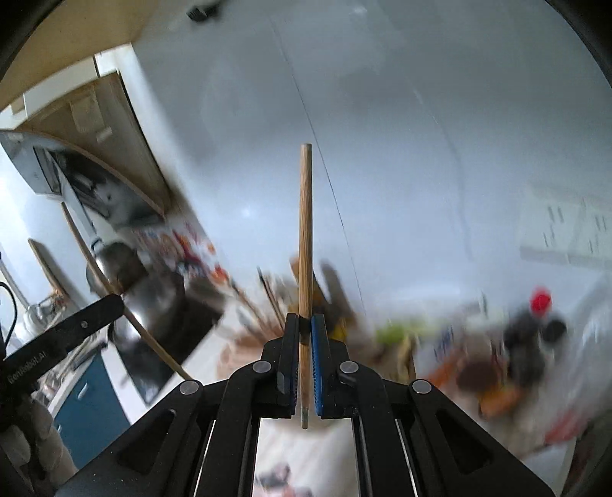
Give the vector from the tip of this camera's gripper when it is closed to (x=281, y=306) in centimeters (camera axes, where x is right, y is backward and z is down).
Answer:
(-4.5, -31.9, 5.4)

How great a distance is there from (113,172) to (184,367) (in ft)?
1.744

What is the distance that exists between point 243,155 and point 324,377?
35.8 centimetres

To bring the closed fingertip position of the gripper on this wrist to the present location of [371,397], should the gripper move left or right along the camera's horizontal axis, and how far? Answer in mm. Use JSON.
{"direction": "right", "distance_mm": 19}

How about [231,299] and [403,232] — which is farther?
[231,299]

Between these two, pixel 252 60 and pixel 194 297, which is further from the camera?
pixel 194 297

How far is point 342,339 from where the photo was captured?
45.8 cm

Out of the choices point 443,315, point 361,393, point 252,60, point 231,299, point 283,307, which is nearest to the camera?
point 361,393

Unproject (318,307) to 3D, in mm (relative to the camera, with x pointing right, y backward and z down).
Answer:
(26, -422, 88)

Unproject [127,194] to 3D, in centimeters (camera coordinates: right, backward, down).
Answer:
(-44.3, -45.3, -16.3)

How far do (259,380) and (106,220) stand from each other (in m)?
1.282

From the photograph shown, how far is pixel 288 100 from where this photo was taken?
25.0 cm

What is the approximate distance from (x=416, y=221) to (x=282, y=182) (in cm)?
20.1

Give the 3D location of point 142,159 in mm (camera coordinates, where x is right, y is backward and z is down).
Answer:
(-400, -444, -247)

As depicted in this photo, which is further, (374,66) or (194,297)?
(194,297)

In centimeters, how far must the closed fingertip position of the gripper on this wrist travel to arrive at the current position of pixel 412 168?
21.4

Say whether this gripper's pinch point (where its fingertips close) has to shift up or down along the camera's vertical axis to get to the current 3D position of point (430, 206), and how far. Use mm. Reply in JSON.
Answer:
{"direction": "up", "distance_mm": 101}

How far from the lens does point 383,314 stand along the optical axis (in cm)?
39.3

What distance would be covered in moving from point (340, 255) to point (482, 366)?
287mm

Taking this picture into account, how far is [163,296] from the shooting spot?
61.5 centimetres

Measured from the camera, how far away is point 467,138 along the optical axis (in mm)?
177

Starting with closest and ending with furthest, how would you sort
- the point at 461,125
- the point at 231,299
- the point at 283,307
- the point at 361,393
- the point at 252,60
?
the point at 361,393 → the point at 461,125 → the point at 252,60 → the point at 283,307 → the point at 231,299

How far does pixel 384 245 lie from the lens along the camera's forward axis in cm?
32.9

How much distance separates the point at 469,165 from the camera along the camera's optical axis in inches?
7.66

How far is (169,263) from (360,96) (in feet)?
3.342

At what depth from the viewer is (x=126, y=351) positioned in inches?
19.52

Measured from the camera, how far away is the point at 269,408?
63 millimetres
